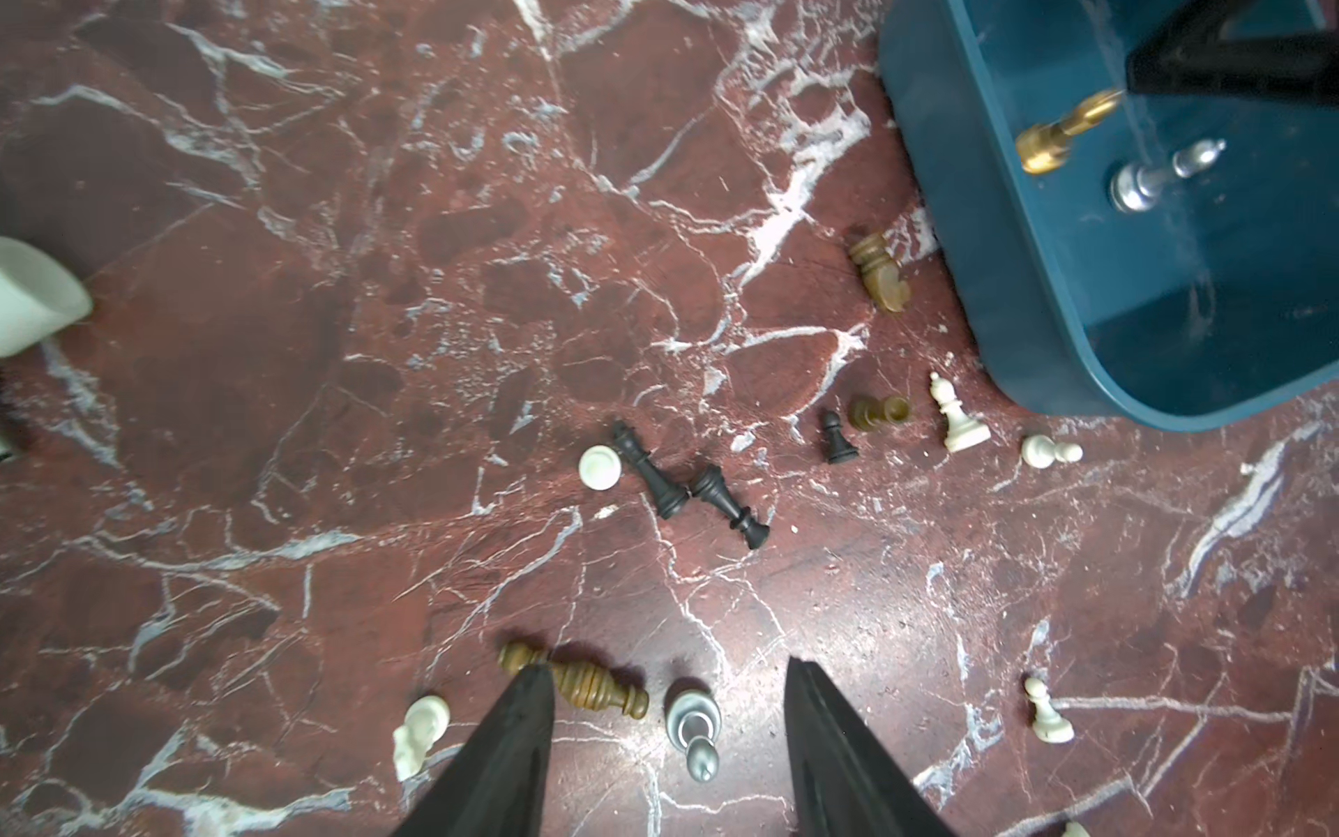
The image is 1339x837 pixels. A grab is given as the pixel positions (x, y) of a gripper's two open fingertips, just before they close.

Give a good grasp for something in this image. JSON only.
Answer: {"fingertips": [[594, 727], [614, 638]]}

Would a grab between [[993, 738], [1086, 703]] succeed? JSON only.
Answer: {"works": true}

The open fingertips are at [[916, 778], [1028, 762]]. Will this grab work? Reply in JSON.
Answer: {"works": false, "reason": "misses"}

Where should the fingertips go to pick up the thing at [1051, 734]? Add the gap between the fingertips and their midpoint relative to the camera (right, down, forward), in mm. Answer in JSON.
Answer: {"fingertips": [[997, 706], [1080, 717]], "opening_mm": 46, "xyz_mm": [185, 139, 234]}

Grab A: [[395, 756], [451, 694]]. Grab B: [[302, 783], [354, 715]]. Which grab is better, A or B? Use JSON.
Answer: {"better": "A", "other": "misses"}

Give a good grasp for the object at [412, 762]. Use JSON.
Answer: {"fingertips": [[384, 778], [467, 678]]}

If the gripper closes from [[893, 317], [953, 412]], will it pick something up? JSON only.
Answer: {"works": false, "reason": "misses"}

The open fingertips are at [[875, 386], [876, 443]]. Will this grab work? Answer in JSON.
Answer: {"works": true}

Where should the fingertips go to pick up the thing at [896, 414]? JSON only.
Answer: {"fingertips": [[823, 418], [917, 413]]}

